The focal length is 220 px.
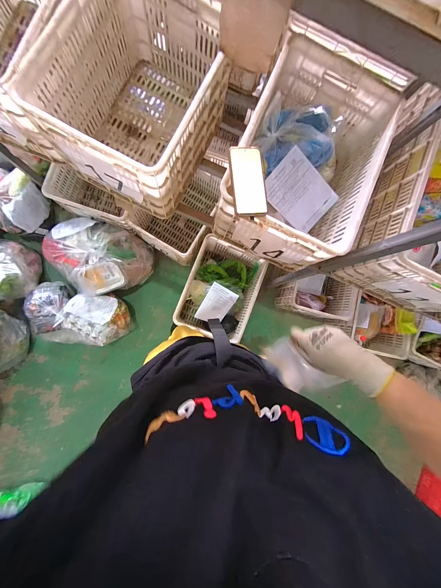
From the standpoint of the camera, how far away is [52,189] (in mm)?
1071

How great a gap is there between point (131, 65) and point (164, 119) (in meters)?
0.175

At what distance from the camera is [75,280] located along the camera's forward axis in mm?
1057

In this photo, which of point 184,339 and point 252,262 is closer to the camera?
point 184,339

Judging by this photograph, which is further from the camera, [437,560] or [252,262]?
[252,262]

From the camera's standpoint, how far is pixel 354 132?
0.702m

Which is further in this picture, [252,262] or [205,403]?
[252,262]

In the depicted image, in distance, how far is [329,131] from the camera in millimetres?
626

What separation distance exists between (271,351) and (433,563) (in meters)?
0.369

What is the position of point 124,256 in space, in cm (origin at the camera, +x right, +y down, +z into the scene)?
(-48.1, -18.5, 111.4)

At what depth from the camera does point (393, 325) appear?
1.220 meters

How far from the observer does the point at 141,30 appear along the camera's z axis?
66.8 cm

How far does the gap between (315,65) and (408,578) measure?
2.990 ft

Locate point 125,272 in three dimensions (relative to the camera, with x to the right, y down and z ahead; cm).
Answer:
(-47.9, -10.6, 112.3)

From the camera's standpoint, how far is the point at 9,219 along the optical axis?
1.063 metres

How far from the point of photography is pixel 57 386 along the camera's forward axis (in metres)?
1.186

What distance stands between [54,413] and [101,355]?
360 millimetres

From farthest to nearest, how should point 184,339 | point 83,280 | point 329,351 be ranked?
point 83,280 → point 184,339 → point 329,351

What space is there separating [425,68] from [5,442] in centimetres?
189.3

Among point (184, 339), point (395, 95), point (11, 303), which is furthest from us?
point (11, 303)

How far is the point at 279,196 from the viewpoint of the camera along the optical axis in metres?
0.670

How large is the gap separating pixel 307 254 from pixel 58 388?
1386 mm

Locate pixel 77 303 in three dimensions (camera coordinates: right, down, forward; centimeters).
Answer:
(-68.6, 4.7, 107.1)
